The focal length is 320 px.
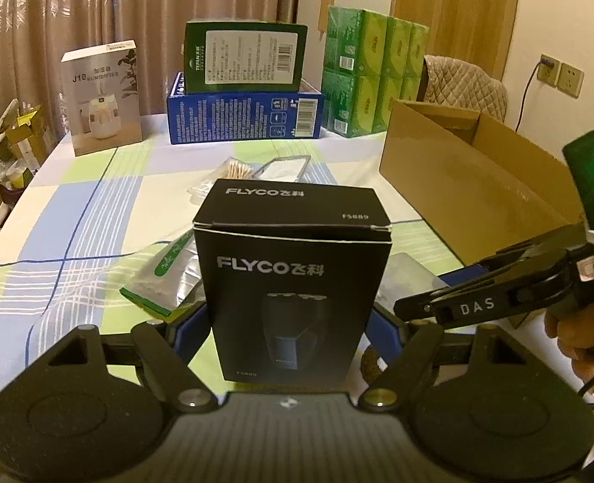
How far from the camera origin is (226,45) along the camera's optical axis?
0.431 m

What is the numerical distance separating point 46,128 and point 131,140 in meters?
0.685

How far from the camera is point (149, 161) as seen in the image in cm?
46.7

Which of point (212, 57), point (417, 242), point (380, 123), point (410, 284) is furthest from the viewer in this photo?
point (380, 123)

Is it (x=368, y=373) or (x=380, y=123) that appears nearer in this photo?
(x=368, y=373)

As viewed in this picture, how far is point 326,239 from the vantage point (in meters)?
0.104

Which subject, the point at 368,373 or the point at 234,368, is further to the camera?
the point at 368,373

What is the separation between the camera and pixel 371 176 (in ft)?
1.635

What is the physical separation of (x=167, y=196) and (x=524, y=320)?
475 mm

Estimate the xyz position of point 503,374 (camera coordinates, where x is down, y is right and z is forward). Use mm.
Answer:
(33, 50, 60)

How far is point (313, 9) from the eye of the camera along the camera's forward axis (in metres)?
1.017

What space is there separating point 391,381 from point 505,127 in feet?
1.830

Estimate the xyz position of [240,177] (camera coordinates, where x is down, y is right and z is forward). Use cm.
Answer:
(-8.8, -7.7, 42.3)

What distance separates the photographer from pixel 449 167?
1.153 feet

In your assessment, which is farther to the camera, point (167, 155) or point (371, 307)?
point (167, 155)

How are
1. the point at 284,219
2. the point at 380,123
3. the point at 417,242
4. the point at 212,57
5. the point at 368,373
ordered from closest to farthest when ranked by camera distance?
the point at 284,219 < the point at 368,373 < the point at 417,242 < the point at 212,57 < the point at 380,123

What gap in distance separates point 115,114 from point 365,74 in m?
0.470

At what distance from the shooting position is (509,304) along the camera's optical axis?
0.144m

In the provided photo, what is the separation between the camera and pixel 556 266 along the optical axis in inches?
4.83

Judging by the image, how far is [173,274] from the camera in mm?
263

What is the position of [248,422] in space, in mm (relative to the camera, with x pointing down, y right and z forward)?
(35, -9, 54)

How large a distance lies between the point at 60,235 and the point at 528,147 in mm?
701

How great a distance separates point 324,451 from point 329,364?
10.0cm
